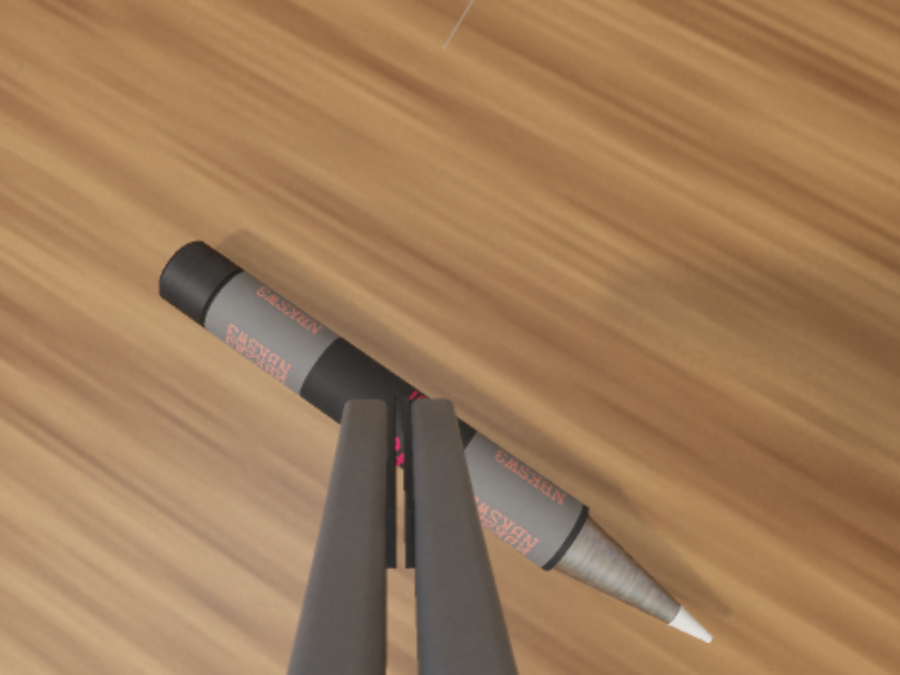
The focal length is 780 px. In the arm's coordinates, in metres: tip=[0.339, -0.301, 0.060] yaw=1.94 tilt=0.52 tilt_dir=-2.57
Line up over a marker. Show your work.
Marker: at (354, 375)
Where the gripper would land: (425, 414)
Error right in the image: about -0.015 m
Error up in the image: about 0.009 m
Image right, in the arm's axes = (cos(yaw), sin(yaw)) = (cos(1.94), sin(1.94)) = (-0.361, 0.933)
Image up, in the arm's axes = (-sin(yaw), cos(yaw)) = (-0.933, -0.361)
Move = error right * image right + error up * image up = -0.015 * (-0.361, 0.933) + 0.009 * (-0.933, -0.361) = (-0.003, -0.017) m
Target = tip + move = (0.339, -0.301) + (-0.003, -0.017) = (0.336, -0.318) m
Length of the move = sqrt((-0.003)^2 + (-0.017)^2) = 0.017 m
Lined up to begin with (within 0.02 m)? 0.017 < 0.02, so yes
